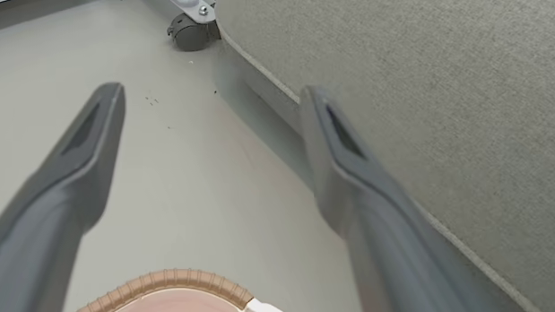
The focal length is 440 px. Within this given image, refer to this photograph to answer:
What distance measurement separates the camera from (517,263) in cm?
37.7

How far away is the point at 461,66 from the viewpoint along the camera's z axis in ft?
1.089

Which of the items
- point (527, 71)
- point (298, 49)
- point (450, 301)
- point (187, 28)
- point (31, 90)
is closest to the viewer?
point (450, 301)

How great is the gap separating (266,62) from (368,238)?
418 millimetres

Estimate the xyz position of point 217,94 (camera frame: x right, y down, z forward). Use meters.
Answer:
(-0.083, -0.086, 0.613)

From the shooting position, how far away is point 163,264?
0.457 meters

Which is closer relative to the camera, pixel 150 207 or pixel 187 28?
pixel 150 207

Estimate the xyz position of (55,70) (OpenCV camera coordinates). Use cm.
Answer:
(-31.3, -11.7, 57.1)

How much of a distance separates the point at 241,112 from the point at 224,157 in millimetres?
81

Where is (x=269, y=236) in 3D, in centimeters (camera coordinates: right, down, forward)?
(-1.0, 8.5, 50.6)

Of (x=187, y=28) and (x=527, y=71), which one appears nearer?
(x=527, y=71)

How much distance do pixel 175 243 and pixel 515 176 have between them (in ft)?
1.024

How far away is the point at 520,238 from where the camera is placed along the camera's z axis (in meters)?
0.364

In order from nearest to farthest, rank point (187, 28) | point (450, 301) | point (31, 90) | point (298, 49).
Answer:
point (450, 301), point (298, 49), point (31, 90), point (187, 28)

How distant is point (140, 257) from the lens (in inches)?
17.91

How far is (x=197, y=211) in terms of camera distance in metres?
0.501

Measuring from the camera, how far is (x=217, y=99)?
0.607 metres

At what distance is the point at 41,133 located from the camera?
50.8 cm

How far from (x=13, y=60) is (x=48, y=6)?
139mm

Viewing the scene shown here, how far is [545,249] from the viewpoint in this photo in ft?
1.159

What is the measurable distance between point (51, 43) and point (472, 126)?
0.558 m

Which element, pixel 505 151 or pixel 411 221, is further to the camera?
pixel 505 151

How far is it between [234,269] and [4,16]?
1.730 ft
